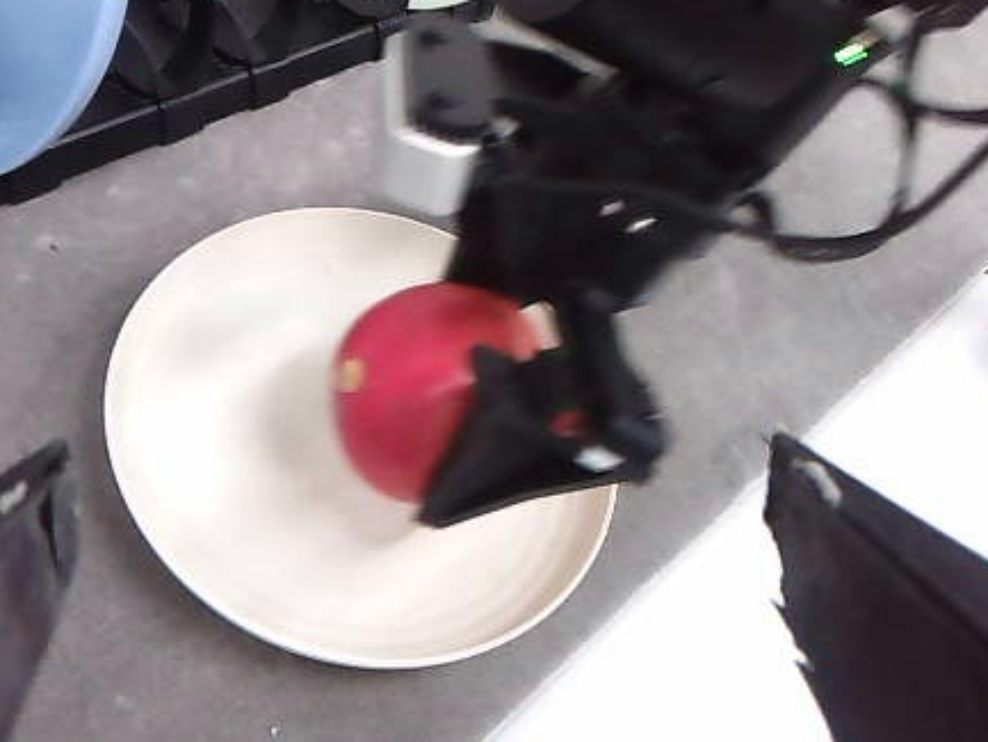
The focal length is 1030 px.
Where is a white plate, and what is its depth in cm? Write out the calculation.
Position in the image: (240, 485)
Edge pixels: (204, 243), (471, 655)
Size in the image = √((471 − 204)² + (655 − 243)²) = 491 px
Physical size ≈ 19.5 cm
Depth = focal length × physical size / size in the image = 1030 × 19.5 / 491 = 40.9 cm
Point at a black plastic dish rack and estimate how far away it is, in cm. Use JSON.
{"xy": [249, 14], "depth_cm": 55.4}
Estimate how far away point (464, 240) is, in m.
0.342
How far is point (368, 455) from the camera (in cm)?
34.3
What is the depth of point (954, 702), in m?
0.088
